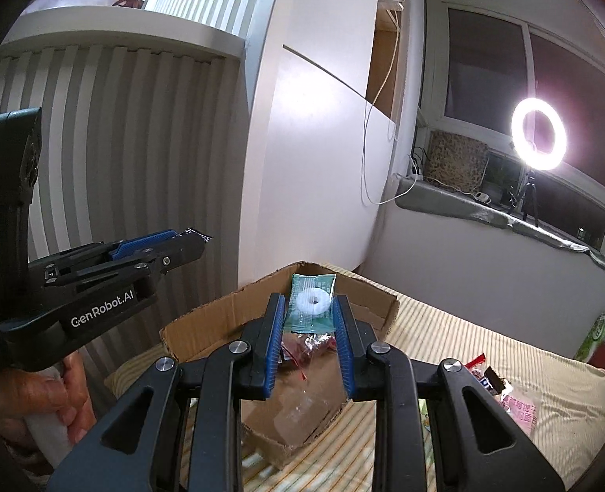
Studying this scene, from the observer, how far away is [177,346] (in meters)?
0.207

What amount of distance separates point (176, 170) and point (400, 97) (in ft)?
2.455

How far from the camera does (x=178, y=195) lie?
34.7 cm

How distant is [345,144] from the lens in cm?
47.4

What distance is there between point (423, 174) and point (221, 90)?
129.9 centimetres

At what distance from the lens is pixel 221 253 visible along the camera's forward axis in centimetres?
34.5

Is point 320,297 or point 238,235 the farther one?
point 238,235

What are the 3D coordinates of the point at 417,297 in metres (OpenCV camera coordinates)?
(0.422, 0.192, 0.810)

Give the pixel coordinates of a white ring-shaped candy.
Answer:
[311,303]

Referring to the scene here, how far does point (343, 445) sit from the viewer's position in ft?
0.538

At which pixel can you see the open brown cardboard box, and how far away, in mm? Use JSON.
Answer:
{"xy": [234, 305], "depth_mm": 273}

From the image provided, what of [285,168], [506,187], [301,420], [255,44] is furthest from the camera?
[506,187]

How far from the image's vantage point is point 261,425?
0.567 feet

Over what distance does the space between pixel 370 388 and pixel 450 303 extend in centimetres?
86.0

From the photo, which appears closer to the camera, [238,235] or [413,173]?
[238,235]

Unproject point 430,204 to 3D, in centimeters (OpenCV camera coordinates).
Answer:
(42.4, -13.6, 71.8)

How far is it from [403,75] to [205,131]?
732mm

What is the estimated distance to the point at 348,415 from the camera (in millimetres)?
196

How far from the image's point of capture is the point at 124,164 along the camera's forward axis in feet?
0.842
